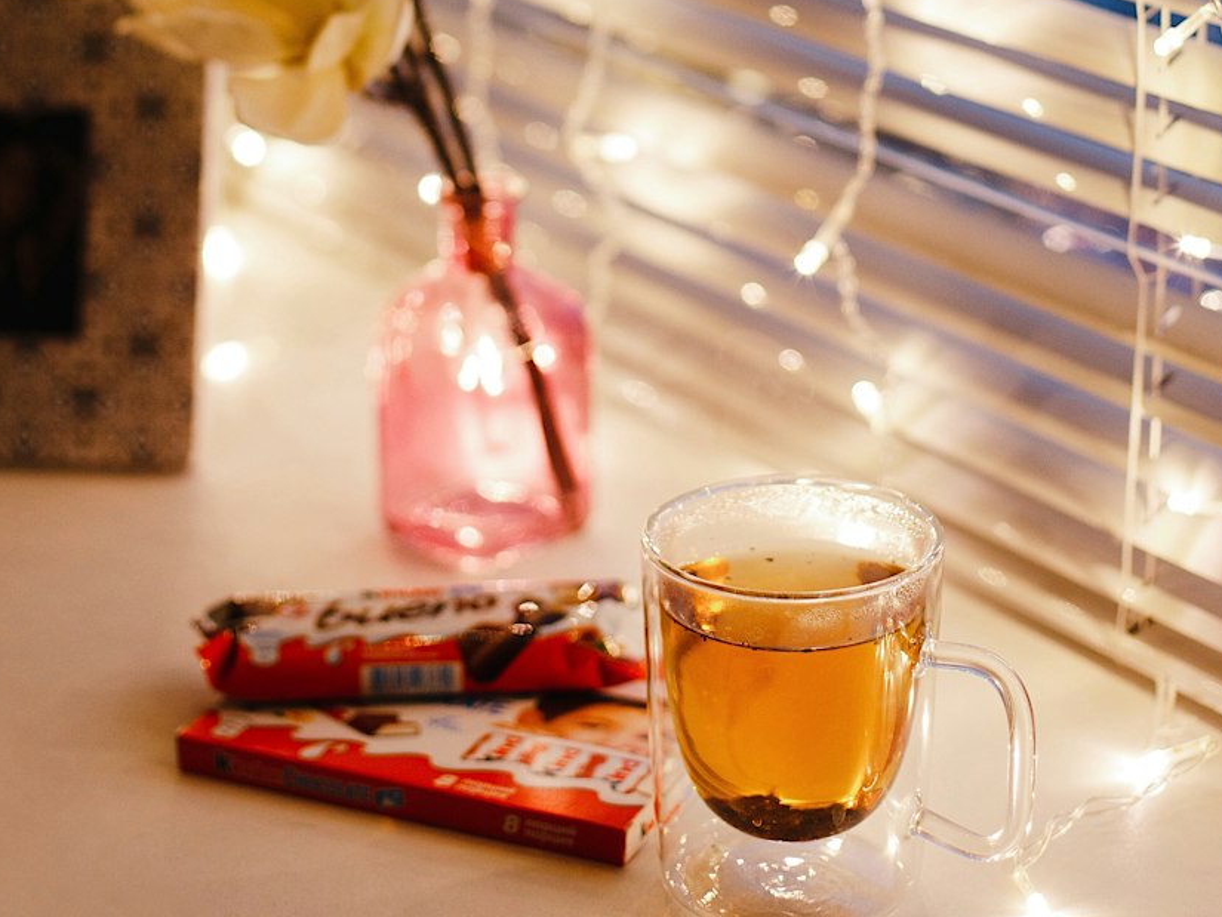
Range to the pink glass vase? Answer: 115.3 centimetres
Given point (562,49) and the chocolate bar wrapper located at (453,763), return the one farther from the camera. Answer: Point (562,49)
Could you work out the distance between the amber tea located at (791,686) and the chocolate bar wrapper located at (453,763)? Answer: 11.7 centimetres
